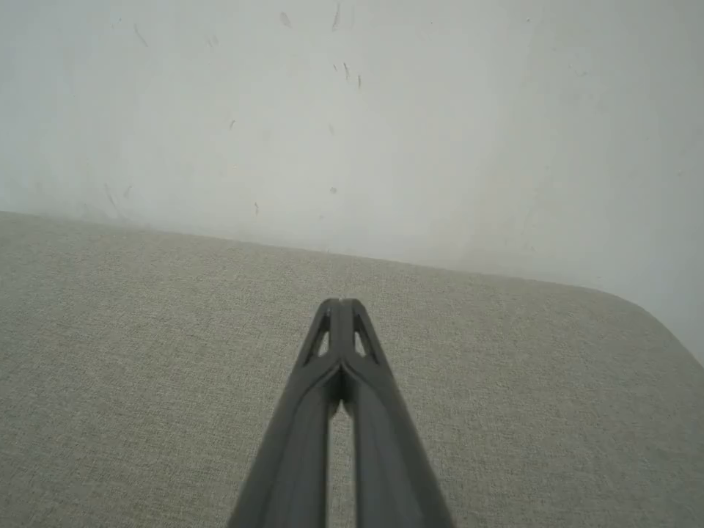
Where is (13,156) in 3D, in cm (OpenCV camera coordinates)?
(-58.7, -18.7, 58.9)

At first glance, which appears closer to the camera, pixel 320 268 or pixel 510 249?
pixel 320 268

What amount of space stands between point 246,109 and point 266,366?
1.242 ft

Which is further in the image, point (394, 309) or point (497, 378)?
point (394, 309)

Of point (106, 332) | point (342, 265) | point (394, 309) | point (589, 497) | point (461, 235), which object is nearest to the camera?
point (589, 497)

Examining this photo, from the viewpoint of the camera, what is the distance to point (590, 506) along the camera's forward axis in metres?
0.229

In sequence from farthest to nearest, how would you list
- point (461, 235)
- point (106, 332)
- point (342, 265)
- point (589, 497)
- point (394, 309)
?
point (461, 235) → point (342, 265) → point (394, 309) → point (106, 332) → point (589, 497)

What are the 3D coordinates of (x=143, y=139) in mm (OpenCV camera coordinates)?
(-326, -194, 549)

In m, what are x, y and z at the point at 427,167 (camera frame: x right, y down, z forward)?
(0.109, -0.139, 0.527)

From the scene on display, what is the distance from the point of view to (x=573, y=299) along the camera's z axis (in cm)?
45.5

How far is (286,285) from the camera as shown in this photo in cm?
39.5

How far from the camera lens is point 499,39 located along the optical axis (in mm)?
426

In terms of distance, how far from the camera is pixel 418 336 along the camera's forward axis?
1.132 feet

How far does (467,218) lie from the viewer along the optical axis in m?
0.566

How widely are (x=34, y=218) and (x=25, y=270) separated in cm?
18.2

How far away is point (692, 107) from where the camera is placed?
442mm

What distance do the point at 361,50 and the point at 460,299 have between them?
1.075ft

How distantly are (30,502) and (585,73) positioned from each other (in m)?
0.646

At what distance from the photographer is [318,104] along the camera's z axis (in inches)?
19.34

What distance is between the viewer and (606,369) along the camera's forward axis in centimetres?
34.5

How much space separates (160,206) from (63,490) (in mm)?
502

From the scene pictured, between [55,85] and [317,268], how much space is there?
1.603ft

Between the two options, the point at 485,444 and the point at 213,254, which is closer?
the point at 485,444
